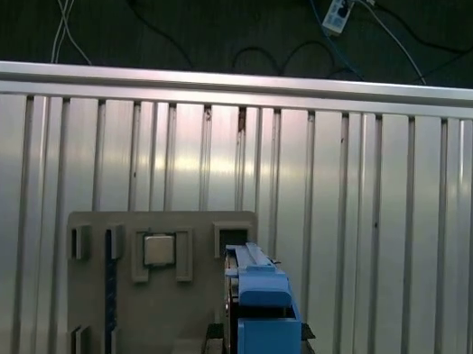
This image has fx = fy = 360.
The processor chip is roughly 3.1 centimeters across.
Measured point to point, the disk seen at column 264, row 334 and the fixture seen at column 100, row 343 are 32.5 centimeters apart.
